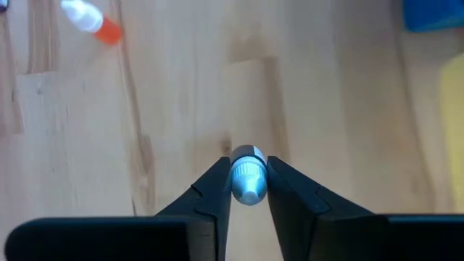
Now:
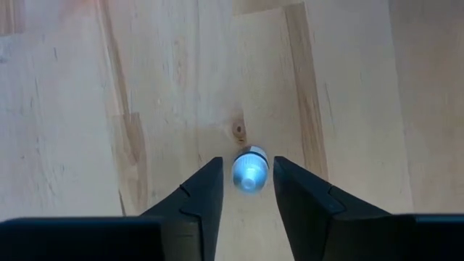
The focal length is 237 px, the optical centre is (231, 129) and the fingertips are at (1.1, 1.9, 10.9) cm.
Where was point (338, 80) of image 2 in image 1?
[301, 113]
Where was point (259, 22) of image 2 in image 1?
[244, 69]
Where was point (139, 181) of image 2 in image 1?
[148, 189]
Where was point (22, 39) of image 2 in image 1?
[57, 76]
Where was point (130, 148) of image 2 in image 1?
[141, 162]
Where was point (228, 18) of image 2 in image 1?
[222, 65]
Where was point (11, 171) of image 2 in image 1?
[42, 180]
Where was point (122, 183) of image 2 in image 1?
[135, 191]
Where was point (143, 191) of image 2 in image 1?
[151, 198]
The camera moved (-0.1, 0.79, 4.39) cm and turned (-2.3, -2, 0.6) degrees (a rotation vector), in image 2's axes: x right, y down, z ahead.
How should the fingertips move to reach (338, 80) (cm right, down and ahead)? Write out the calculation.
Same point in image 1: (301, 113)
Lens distortion: small
Without the rotation = (301, 113) rotated by (2.3, 2, -0.6) degrees = (310, 102)
Disparity in x = 310 − 338 = -28 px
Pixels from centre = 310 − 231 = 79 px
Depth = (focal length × move right − pixels from centre × move ahead) ÷ disparity = (237 × (-0.1) − 79 × 4.39) ÷ (-28) = (-23.7 − 346.81) ÷ (-28) = -370.51 ÷ (-28) = 13.2 cm
Right of the camera = (x − centre x) × depth ÷ focal length = (338 − 231) × 13.2 ÷ 237 = 6.0 cm
Down from the camera = (y − centre y) × depth ÷ focal length = (80 − 129) × 13.2 ÷ 237 = -2.7 cm
From the fingertips = (right, down, depth) − fingertips = (6.0, -2.7, 13.2) − (1.1, 1.9, 10.9) = (4.9, -4.6, 2.3) cm
Would closing now pinch that exact spot? no
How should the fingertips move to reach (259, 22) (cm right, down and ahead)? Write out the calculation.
Same point in image 1: (244, 69)
Lens distortion: small
Without the rotation = (244, 69) rotated by (2.3, 2, -0.6) degrees = (252, 58)
Disparity in y = 58 − 22 = 36 px
Pixels from centre = 58 − 129 = -71 px
Depth = (focal length × move down − pixels from centre × move ahead) ÷ disparity = (237 × 0.79 − (-71) × 4.39) ÷ 36 = (187.23 − (-311.69)) ÷ 36 = 498.92 ÷ 36 = 13.9 cm
Right of the camera = (x − centre x) × depth ÷ focal length = (259 − 231) × 13.9 ÷ 237 = 1.6 cm
Down from the camera = (y − centre y) × depth ÷ focal length = (22 − 129) × 13.9 ÷ 237 = -6.3 cm
From the fingertips = (right, down, depth) − fingertips = (1.6, -6.3, 13.9) − (1.1, 1.9, 10.9) = (0.5, -8.2, 3.0) cm
Would closing now pinch that exact spot? no
